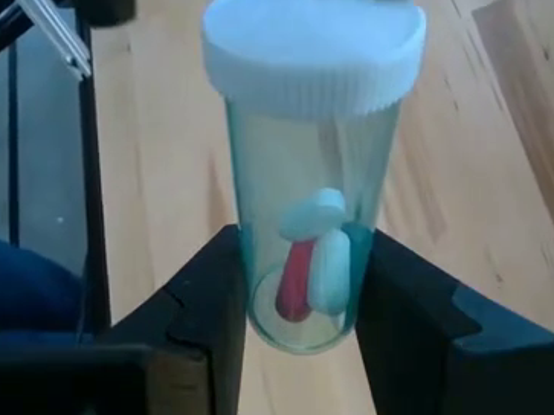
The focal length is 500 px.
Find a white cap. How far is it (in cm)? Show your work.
Location: (312, 35)
Edge pixels: (203, 46), (423, 46)
Size in pixels = 423 - 203 = 220 px
Real size ≈ 2.8 cm
Depth = focal length * real size / size in pixels = 500 * 2.8 / 220 = 6.4 cm
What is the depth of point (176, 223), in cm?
36.9
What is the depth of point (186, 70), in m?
0.394
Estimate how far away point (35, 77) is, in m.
2.052
